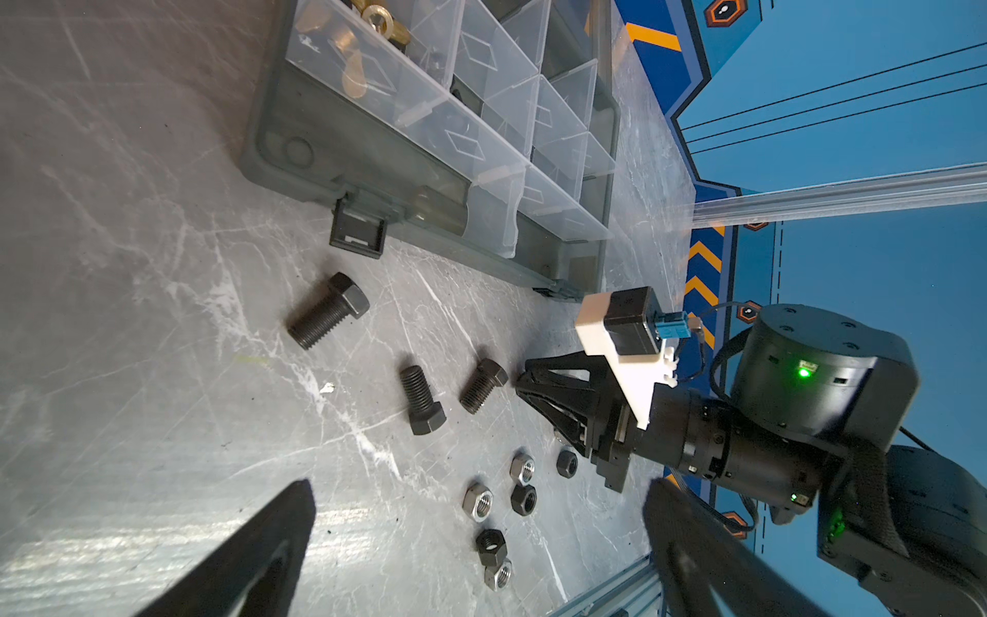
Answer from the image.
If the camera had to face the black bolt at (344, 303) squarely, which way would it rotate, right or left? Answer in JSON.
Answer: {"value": "left"}
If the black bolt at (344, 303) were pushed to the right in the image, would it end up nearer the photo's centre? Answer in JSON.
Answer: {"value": "yes"}
